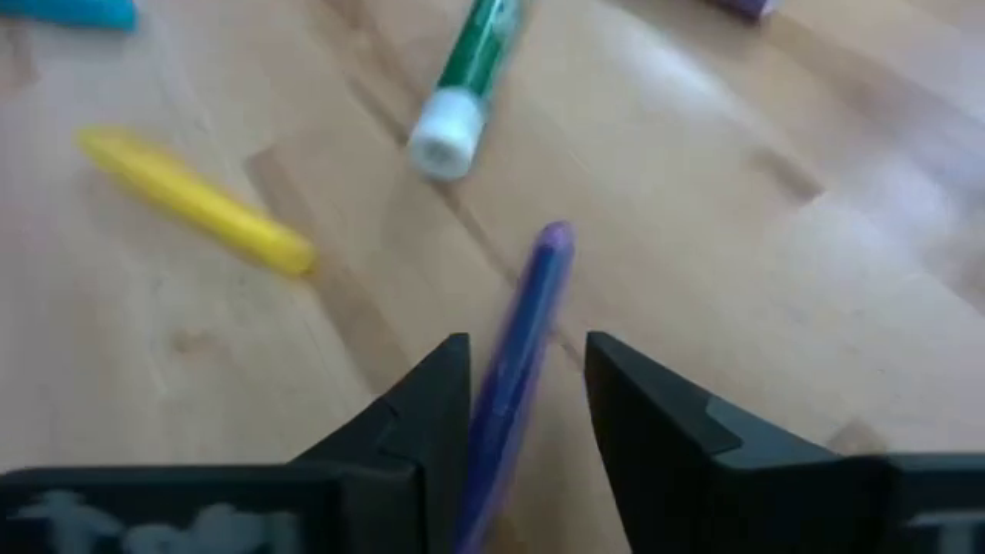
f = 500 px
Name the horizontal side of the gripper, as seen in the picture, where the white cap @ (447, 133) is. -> left
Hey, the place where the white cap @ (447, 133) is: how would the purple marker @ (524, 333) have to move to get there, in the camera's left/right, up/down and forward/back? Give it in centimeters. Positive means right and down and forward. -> [-1.9, -5.1, 1.4]
